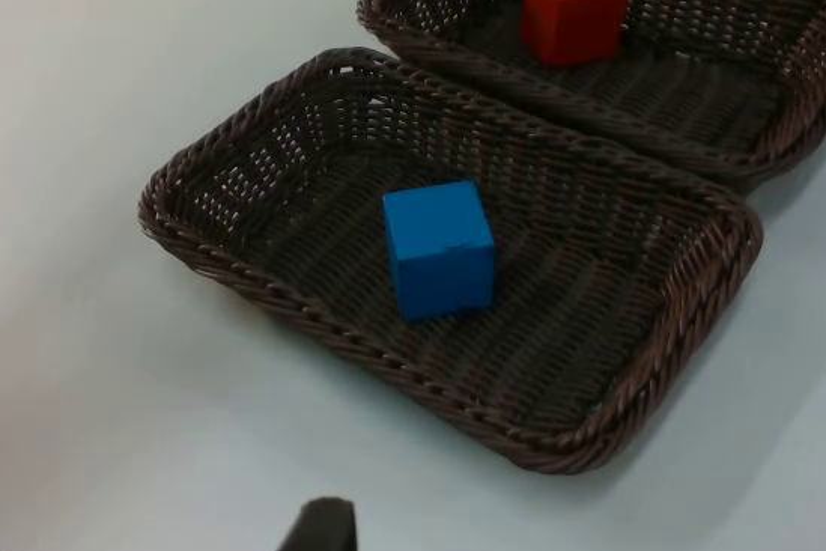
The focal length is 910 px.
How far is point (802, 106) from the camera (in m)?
0.533
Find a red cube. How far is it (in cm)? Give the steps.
Pixel: (575, 2)
Edges: (524, 12), (625, 12)
Size in the image = 625 - 524 = 101 px
True size ≈ 6.6 cm
Distance = focal length * true size / size in the image = 910 * 6.6 / 101 = 59.5 cm
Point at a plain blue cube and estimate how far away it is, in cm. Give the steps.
Pixel: (438, 231)
Edges: (432, 187), (451, 314)
Size in the image = sqrt((451 - 432)^2 + (314 - 187)^2) = 128 px
True size ≈ 6.8 cm
Distance = focal length * true size / size in the image = 910 * 6.8 / 128 = 48.3 cm
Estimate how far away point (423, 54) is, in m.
0.557
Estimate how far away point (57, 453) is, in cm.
46.3
